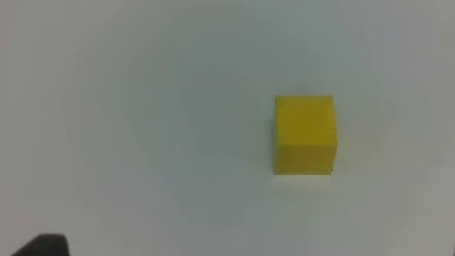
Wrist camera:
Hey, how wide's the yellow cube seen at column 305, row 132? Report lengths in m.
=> That'd be about 0.040 meters.
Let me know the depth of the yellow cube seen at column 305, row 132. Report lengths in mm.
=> Around 363 millimeters.
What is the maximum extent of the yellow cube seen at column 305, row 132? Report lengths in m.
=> Roughly 0.059 meters at its longest.
